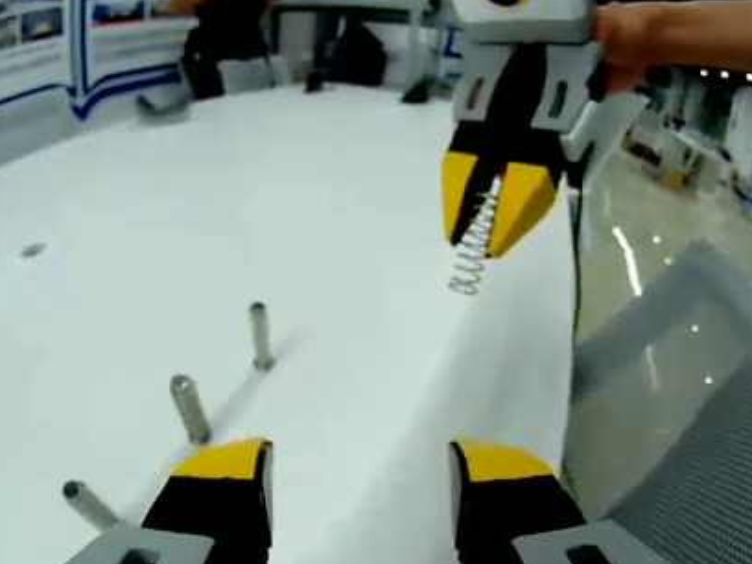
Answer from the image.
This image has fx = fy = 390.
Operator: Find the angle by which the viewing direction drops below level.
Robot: 35°
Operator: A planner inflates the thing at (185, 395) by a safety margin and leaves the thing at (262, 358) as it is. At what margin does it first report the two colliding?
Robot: 65 mm
